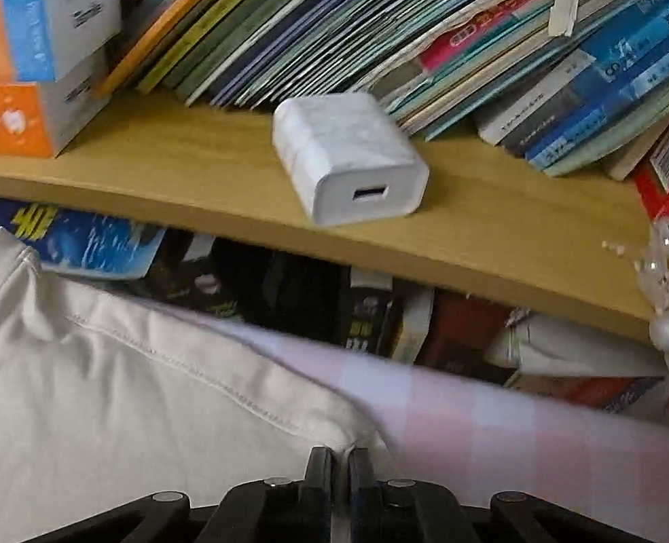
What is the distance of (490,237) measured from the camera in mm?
188

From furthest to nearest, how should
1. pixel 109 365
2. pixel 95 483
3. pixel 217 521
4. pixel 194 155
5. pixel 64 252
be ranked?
pixel 64 252 → pixel 194 155 → pixel 109 365 → pixel 95 483 → pixel 217 521

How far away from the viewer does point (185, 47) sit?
203mm

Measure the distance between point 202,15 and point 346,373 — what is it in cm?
15.8

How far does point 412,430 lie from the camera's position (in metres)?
0.171

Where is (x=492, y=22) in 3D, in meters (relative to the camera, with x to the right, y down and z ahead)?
(0.061, -0.100, 0.178)

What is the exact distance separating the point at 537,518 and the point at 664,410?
6.55 inches

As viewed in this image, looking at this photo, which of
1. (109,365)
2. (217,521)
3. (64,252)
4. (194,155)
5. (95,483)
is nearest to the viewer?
(217,521)

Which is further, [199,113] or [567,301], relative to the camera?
[199,113]

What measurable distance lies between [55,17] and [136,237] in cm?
16.7

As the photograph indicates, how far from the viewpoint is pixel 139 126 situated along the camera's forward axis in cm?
21.0

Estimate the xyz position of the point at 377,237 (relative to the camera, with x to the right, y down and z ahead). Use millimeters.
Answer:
(15, -12, 180)

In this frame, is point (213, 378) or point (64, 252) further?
point (64, 252)

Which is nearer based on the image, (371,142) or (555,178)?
(371,142)

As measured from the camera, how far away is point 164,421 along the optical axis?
16.2 cm

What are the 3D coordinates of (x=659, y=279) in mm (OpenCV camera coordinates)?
(128, -1, 171)

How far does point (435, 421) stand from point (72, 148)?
0.619ft

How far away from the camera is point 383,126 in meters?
0.182

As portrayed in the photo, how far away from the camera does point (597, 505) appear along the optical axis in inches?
6.19

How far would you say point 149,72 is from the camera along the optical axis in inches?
8.52

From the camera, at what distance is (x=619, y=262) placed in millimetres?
187

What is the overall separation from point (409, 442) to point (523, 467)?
0.045 m

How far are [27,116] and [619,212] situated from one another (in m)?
0.263
